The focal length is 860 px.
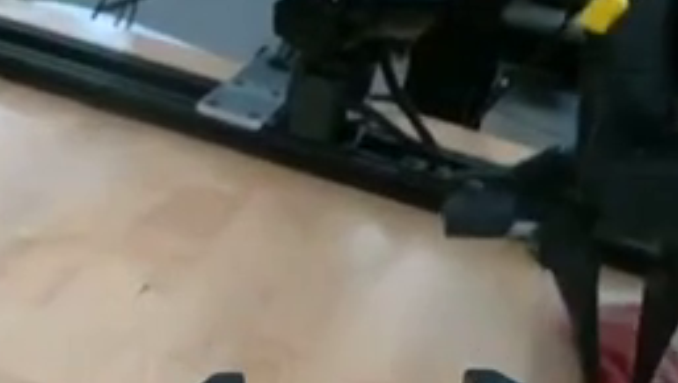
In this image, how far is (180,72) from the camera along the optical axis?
0.677m

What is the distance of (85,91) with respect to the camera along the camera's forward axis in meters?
0.632

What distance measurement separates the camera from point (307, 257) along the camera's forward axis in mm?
508

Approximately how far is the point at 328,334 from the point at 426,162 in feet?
0.685

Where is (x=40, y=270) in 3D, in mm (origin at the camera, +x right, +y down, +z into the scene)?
(-155, 41, 432)

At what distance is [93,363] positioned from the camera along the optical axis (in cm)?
37.8

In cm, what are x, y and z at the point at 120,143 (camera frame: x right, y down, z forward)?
(-15.2, -3.2, 58.5)

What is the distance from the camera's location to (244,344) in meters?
0.416

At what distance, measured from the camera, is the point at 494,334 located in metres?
0.478

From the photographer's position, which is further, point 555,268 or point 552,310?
point 552,310

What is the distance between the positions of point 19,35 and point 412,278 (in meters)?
0.389

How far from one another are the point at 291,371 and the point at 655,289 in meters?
0.178

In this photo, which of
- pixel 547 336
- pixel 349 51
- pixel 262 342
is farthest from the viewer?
pixel 349 51

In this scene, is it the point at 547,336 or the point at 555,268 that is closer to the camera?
the point at 555,268

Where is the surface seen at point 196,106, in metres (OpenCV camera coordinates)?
(-0.104, -0.060, 0.622)

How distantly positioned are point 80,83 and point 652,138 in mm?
416

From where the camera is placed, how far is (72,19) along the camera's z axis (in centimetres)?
76.8

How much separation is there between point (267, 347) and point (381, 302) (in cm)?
8.7

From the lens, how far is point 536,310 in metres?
0.510

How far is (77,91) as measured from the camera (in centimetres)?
63.3

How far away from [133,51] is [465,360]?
1.377 feet

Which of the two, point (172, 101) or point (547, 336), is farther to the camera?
point (172, 101)

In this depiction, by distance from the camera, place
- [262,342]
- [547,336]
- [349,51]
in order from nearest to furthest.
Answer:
[262,342]
[547,336]
[349,51]
